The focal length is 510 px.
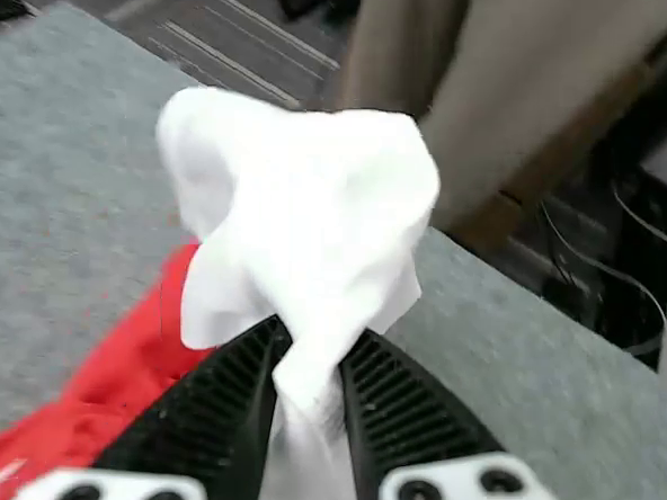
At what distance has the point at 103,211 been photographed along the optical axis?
37.9 cm

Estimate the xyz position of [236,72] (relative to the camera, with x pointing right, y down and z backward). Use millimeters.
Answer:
(-276, -503, -1442)

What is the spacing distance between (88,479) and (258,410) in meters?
0.032

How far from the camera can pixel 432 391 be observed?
9.8 cm

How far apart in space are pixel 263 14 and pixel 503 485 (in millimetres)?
1722

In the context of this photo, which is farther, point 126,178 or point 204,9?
point 204,9

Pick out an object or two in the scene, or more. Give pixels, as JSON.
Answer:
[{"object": "red shirt", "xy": [107, 392]}, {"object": "bunched white shirt", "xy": [310, 211]}]

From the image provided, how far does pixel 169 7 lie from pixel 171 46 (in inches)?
7.18

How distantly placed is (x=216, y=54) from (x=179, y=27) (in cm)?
15.9

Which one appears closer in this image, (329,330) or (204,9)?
(329,330)

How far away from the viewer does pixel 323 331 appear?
11.5 cm

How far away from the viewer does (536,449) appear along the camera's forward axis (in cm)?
33.8

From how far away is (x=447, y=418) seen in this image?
92mm

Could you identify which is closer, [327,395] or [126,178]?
[327,395]

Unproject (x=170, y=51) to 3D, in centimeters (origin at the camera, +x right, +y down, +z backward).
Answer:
(-46.1, -56.4, -144.2)

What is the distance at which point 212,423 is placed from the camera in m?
0.092

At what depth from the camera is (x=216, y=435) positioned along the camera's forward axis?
90mm

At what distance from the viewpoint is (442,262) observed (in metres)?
0.400
